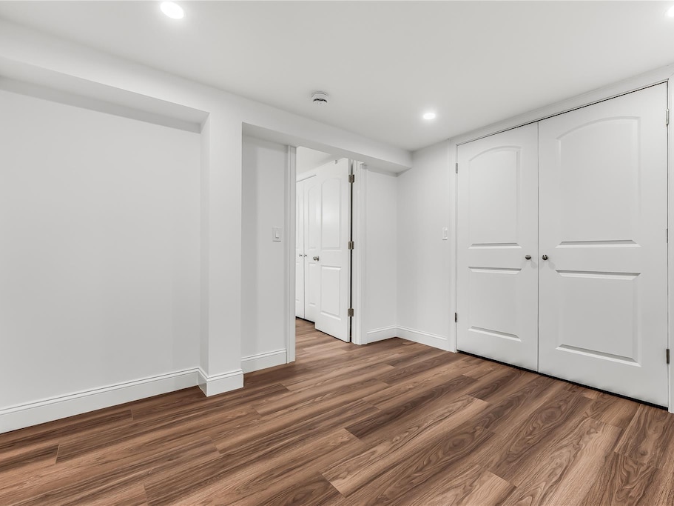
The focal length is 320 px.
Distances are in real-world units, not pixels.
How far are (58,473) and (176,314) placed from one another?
3.50ft

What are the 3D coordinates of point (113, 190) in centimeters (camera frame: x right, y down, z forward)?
(-148, -41, 220)

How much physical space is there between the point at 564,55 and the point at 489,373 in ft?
7.69

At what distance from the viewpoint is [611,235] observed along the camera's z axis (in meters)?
2.15

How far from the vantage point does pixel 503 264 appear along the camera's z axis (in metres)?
2.80

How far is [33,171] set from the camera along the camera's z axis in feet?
6.46

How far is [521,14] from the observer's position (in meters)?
1.54

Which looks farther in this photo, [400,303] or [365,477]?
[400,303]

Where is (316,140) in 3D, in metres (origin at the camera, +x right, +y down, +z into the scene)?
(-0.18, -1.00, 2.84)

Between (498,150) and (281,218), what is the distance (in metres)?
2.10

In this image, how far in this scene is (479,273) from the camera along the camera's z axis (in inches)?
118

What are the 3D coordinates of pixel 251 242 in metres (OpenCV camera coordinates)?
(-0.74, -0.09, 2.80)

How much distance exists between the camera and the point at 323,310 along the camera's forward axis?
13.7 feet

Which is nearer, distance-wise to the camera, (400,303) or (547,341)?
(547,341)

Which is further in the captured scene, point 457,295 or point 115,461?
point 457,295

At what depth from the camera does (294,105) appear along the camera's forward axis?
2583mm

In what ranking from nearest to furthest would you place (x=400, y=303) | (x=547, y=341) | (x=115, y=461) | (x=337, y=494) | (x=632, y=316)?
(x=337, y=494)
(x=115, y=461)
(x=632, y=316)
(x=547, y=341)
(x=400, y=303)

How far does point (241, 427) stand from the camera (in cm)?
187

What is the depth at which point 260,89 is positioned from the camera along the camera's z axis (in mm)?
2351

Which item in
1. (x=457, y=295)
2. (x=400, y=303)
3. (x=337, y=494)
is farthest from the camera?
(x=400, y=303)

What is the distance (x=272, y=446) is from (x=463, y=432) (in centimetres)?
105

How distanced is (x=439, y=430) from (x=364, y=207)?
2.37 m

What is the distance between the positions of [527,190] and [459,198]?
0.65 m
